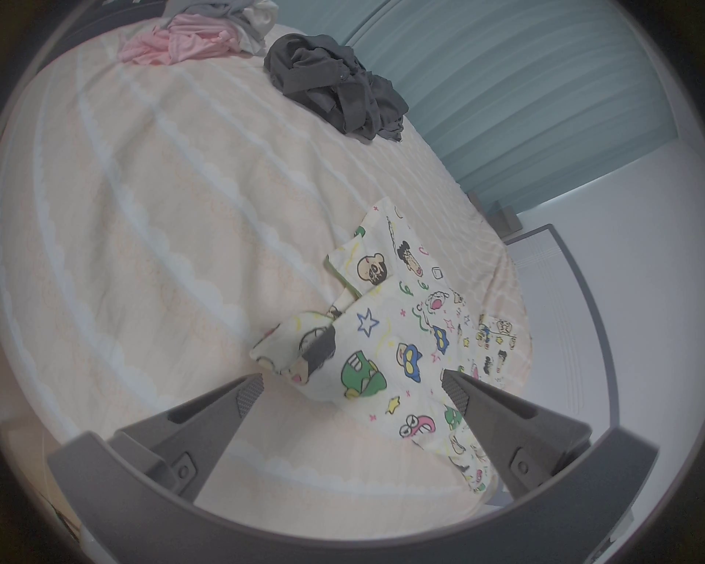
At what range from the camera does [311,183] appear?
20.4cm

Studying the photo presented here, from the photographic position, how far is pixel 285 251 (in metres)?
0.167

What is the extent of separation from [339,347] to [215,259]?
0.118 metres

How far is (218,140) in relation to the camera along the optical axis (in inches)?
5.88

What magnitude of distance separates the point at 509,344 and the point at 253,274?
608 mm

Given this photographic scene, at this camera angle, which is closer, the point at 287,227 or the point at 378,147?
the point at 287,227

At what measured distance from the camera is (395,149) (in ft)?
1.527

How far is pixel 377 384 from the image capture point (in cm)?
15.3

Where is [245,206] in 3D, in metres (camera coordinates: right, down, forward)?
(-0.096, -0.069, 0.153)

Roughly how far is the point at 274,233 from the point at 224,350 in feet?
0.354

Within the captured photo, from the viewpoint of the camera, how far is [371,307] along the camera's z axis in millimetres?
167

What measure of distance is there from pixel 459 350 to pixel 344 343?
0.958 ft

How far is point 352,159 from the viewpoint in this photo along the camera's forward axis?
29.1 centimetres

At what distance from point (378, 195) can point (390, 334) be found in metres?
0.229

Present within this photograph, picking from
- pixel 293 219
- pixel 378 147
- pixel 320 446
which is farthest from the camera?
pixel 378 147

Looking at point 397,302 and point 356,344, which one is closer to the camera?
point 356,344

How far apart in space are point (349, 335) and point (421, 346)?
114mm

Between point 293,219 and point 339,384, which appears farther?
point 293,219

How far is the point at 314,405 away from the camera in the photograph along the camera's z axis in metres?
0.143

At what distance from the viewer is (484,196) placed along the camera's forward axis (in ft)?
4.116

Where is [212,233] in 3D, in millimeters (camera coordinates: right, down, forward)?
(-111, -39, 130)

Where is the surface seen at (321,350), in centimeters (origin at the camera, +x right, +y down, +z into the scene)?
(-2.1, 4.8, 12.9)

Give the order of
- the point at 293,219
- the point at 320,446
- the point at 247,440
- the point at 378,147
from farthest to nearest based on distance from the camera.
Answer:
the point at 378,147
the point at 293,219
the point at 320,446
the point at 247,440
